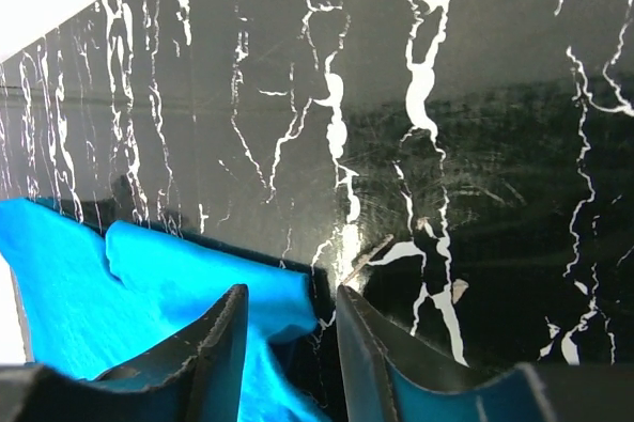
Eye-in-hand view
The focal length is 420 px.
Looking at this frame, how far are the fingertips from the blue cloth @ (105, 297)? approximately 9.9 in
